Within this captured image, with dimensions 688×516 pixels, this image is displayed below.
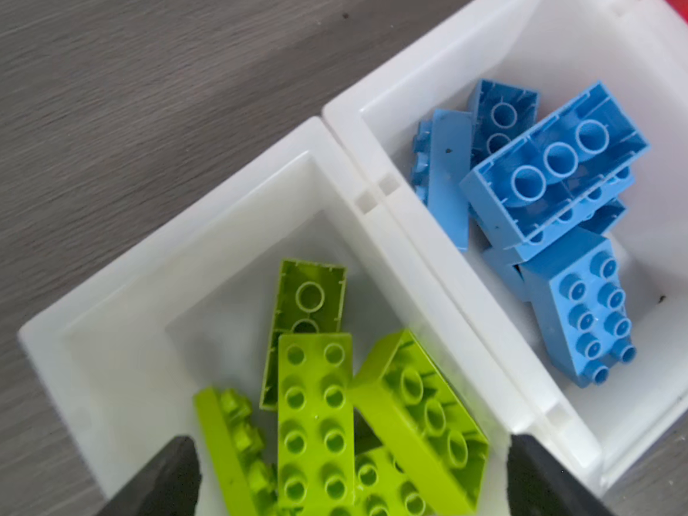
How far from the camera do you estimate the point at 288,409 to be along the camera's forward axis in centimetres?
16.4

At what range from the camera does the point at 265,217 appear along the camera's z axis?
0.522 ft

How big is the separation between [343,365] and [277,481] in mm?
49

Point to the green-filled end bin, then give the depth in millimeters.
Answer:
(100, 375), 135 millimeters

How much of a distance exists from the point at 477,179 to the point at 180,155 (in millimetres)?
162

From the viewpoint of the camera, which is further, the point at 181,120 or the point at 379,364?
the point at 181,120

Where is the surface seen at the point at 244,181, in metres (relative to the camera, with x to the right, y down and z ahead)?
(-0.034, -0.025, 0.134)

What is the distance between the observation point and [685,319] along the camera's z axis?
181mm

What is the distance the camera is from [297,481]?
158 mm

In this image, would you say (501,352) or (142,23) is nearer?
(501,352)

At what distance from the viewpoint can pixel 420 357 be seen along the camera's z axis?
0.148 m

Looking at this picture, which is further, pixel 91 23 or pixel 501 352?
pixel 91 23

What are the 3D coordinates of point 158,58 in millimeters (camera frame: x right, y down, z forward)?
(-109, -110, 227)

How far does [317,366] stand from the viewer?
168mm

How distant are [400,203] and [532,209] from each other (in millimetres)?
56

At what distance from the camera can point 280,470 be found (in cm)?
16.1

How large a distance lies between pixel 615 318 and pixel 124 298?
196 mm

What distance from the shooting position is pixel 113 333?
5.97 inches
